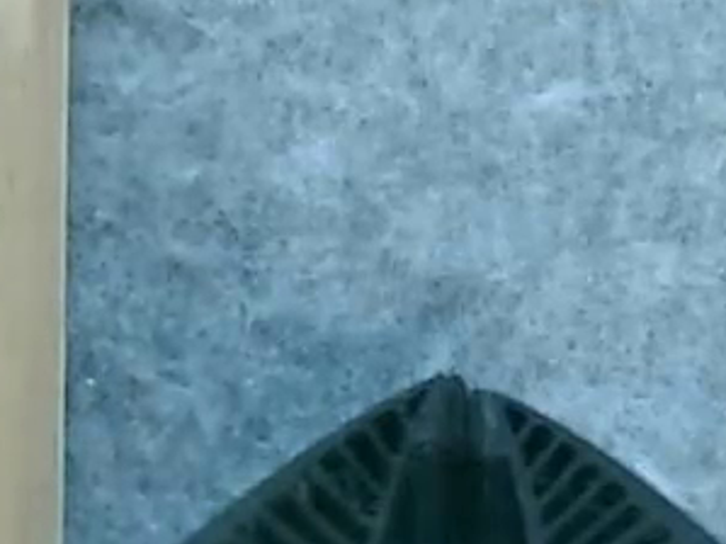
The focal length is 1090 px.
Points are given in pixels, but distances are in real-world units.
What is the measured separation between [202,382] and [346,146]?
36 millimetres

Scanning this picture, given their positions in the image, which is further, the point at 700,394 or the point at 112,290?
the point at 112,290

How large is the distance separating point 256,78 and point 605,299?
5.7cm

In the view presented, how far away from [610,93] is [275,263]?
0.05m

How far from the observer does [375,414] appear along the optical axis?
4.46 inches

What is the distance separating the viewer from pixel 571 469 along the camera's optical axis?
10.5 cm

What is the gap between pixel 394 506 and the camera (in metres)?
0.10

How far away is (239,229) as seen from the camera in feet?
0.50

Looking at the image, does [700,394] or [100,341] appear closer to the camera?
[700,394]

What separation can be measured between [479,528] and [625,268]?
42mm

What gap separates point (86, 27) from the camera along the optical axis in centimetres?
16.3

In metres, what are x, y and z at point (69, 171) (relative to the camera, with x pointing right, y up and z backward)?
(-0.040, 0.014, -0.160)

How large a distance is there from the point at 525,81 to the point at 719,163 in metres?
0.03

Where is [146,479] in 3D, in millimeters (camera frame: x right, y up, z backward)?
(-27, -27, -151)

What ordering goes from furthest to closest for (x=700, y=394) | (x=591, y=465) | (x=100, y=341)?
(x=100, y=341)
(x=700, y=394)
(x=591, y=465)

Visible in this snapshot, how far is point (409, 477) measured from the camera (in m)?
0.11

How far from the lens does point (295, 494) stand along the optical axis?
10.3 cm

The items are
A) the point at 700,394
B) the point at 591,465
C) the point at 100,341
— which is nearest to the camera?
the point at 591,465

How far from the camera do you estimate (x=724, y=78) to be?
138 millimetres

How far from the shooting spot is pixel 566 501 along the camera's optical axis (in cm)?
10.2

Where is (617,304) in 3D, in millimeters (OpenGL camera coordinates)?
(32, -4, -138)

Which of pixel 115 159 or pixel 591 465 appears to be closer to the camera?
pixel 591 465
